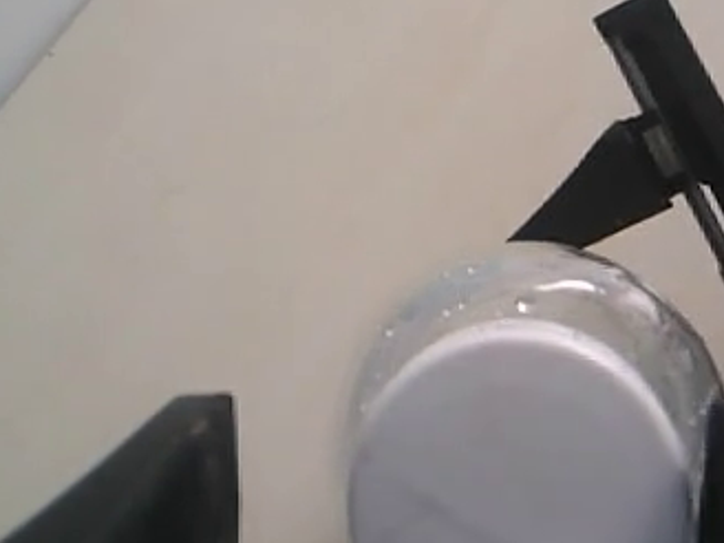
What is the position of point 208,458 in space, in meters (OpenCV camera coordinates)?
(-0.015, 0.018, 0.109)

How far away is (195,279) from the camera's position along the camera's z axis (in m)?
0.398

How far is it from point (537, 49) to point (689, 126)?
16.5 centimetres

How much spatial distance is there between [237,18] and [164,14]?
3.1cm

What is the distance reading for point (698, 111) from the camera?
0.253 meters

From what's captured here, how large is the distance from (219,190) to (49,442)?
0.343ft

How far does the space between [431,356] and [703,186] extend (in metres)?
0.169

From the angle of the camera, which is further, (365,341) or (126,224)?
(126,224)

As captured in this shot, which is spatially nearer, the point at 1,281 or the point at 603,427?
the point at 603,427

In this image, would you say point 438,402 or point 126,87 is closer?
point 438,402

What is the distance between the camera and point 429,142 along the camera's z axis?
1.324 feet

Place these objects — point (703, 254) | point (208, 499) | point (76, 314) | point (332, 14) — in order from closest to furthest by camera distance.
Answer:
point (208, 499)
point (703, 254)
point (76, 314)
point (332, 14)

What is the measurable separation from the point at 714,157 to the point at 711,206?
0.061 feet

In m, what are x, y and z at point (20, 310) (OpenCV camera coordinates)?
(-0.121, 0.013, 0.407)

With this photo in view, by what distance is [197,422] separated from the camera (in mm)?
110

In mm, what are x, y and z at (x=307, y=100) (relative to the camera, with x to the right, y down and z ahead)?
(-21, -66, 422)

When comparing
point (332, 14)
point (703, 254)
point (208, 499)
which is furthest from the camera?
point (332, 14)

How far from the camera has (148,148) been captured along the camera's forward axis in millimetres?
426

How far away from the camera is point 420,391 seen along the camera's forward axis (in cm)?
11.6

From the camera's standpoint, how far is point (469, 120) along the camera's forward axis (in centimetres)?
40.4

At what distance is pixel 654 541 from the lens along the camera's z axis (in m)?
0.111

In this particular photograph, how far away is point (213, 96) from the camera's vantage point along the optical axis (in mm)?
431

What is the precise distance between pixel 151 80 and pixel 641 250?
206mm
